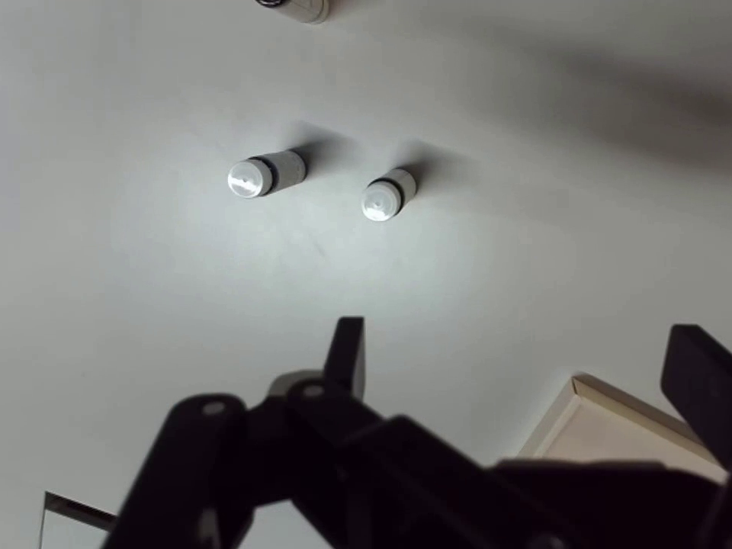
Please identify which of the wooden tray at (631, 412) and point (14, 342) is nearest the camera. Answer: the wooden tray at (631, 412)
Along the viewing direction, how far away is the dark-banded bottle at (398, 187)? I need it in cm. Answer: 32.6 cm
What depth would a depth sensor at the camera report for point (50, 454)? I need it in cm. Answer: 51.5 cm
How far into the scene is the blue-banded bottle at (281, 171), counting from the camera? I need it in cm. Answer: 34.7 cm
Can you measure the wooden tray at (631, 412) to the blue-banded bottle at (281, 171)? I need it in cm. Answer: 28.9 cm
distance camera point (595, 160)
I need it in cm. Answer: 35.3 cm
Which is farther from the spot the photo was taken from, point (364, 523) or point (643, 340)? Answer: point (643, 340)
